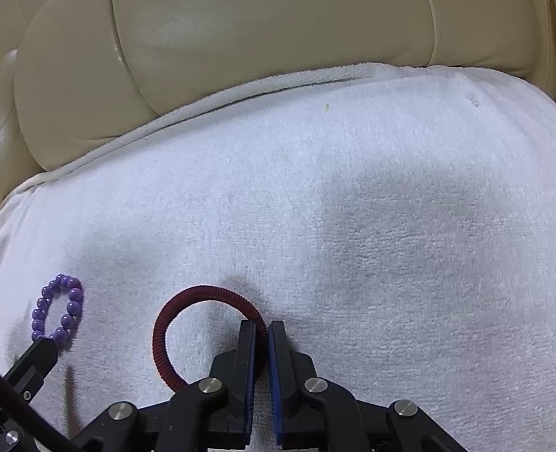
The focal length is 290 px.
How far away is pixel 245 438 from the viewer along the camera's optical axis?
0.06m

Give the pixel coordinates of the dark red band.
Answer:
(174, 310)

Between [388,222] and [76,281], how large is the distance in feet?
0.61

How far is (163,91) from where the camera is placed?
0.22 m

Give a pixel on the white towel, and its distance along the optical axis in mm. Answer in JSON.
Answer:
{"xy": [395, 214], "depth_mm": 132}

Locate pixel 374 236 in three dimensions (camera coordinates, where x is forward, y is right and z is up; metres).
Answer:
(0.129, 0.045, -0.004)

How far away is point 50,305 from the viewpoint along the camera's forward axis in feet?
0.50

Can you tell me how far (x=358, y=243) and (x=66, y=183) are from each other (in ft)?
0.98

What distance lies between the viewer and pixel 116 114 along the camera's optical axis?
0.772 feet

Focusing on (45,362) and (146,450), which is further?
(45,362)

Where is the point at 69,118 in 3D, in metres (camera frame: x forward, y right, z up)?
(0.241, -0.224, 0.126)

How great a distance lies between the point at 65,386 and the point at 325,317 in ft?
0.50

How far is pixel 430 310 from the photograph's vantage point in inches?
4.12

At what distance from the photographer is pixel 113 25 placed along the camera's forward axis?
0.617 feet

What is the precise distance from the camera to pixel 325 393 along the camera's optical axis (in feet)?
0.23

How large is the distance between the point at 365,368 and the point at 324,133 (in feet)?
0.45

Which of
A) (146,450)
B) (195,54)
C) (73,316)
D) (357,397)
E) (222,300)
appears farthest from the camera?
(195,54)

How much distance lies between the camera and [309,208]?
0.477ft

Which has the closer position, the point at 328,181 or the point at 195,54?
the point at 328,181
